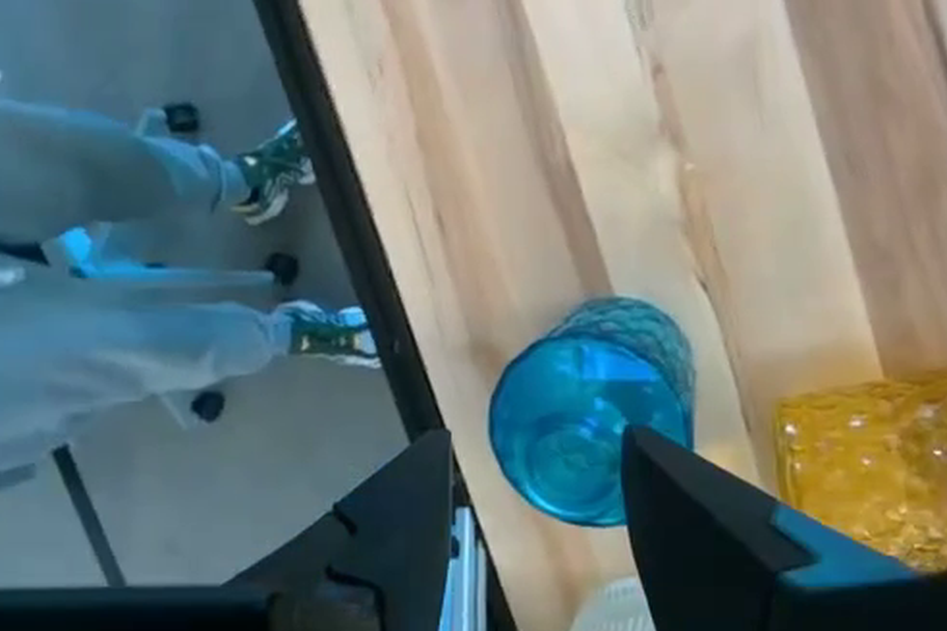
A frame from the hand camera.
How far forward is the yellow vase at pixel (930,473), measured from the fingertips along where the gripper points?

2.5 in

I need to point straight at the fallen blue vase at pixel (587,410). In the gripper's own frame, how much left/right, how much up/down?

0.7 in to the right / 0.8 in down

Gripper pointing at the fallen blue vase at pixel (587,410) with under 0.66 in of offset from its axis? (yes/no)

no

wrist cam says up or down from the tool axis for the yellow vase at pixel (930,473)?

down

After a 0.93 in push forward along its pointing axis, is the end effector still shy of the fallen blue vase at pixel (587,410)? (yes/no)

yes

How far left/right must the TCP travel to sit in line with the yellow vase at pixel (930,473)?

4.8 in to the right

